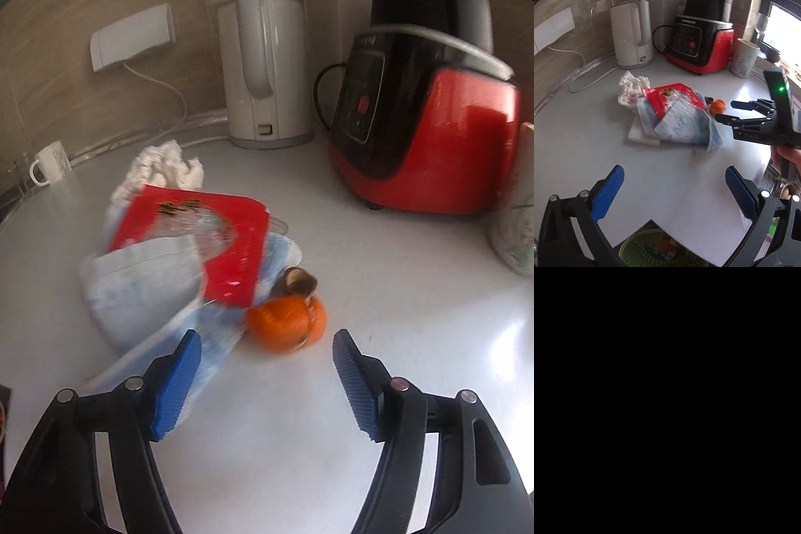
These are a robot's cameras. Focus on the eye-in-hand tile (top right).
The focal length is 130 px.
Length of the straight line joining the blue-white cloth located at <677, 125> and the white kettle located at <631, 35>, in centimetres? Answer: They're about 32.3 cm apart.
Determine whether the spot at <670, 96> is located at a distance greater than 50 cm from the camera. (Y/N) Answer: N
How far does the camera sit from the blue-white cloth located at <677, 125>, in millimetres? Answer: About 228 mm.
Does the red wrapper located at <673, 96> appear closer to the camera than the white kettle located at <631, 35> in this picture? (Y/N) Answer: Y
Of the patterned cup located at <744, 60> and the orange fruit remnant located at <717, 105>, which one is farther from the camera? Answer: The patterned cup, by depth.
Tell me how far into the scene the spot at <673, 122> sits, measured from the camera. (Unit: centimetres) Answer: The camera is 22.6 cm from the spot at <673, 122>.
